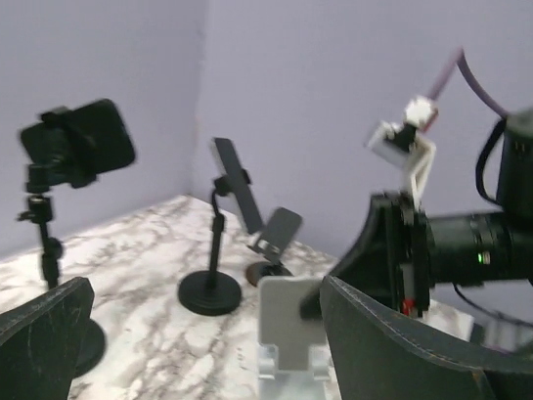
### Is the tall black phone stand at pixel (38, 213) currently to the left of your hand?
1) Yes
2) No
1

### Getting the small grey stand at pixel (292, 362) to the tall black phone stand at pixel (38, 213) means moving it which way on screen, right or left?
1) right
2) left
2

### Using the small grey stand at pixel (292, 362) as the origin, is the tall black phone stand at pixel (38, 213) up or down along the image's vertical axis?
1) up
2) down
1

